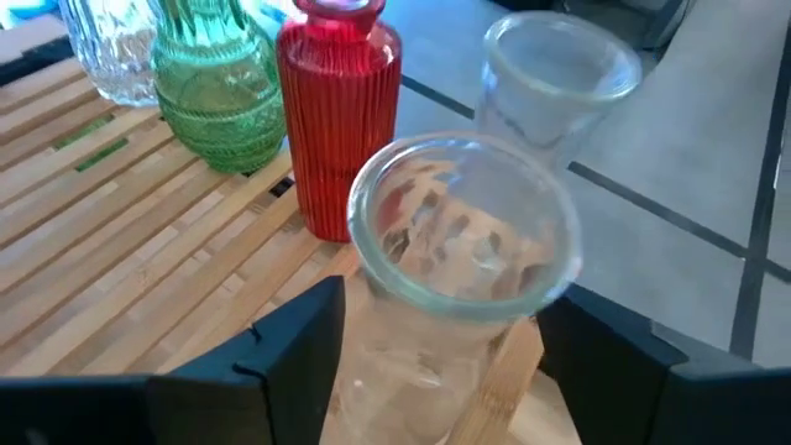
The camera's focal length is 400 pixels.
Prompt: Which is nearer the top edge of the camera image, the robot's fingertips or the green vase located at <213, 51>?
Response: the green vase located at <213, 51>

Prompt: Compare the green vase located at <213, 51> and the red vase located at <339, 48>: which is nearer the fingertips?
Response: the red vase

